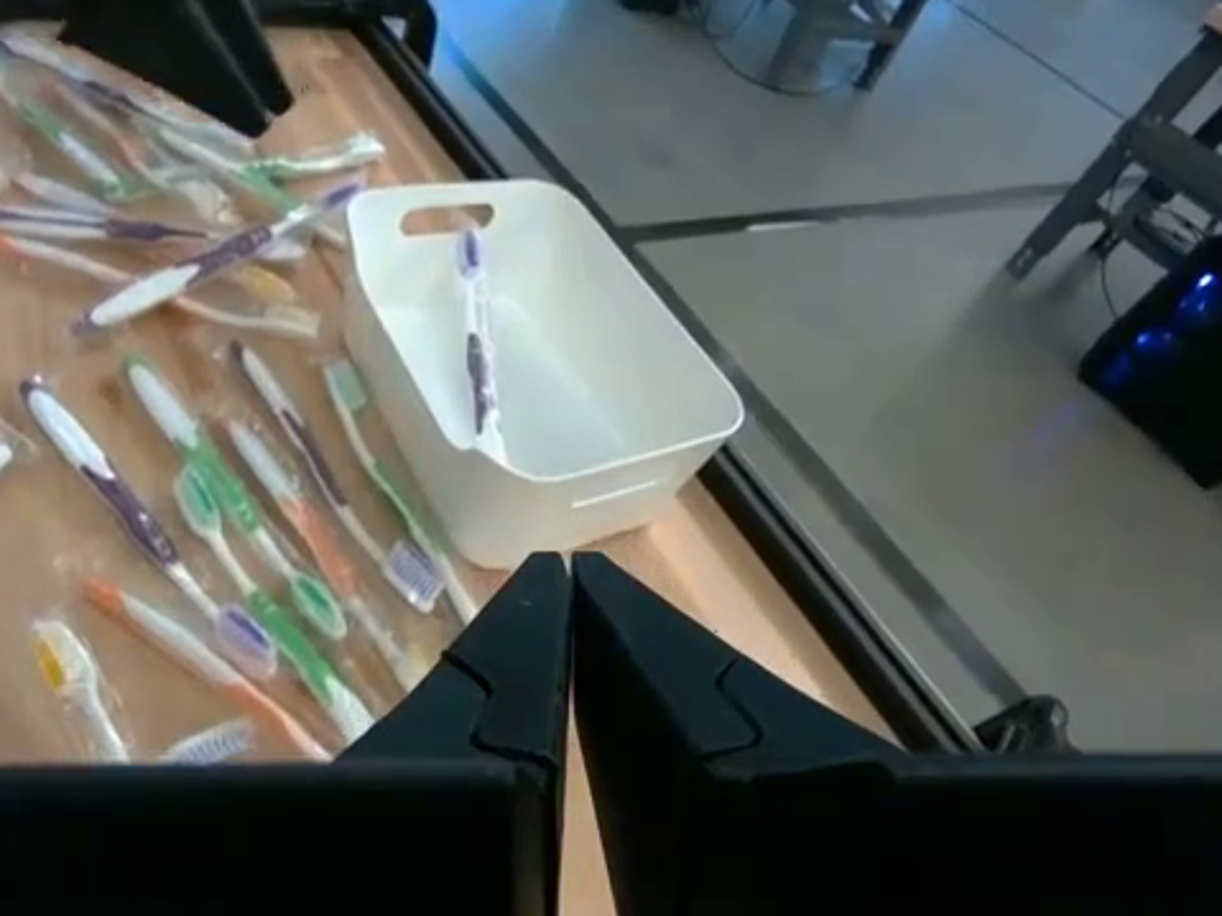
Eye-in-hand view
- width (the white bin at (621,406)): 5.9 in
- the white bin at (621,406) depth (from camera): 17.7 in
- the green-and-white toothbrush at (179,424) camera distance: 15.1 in
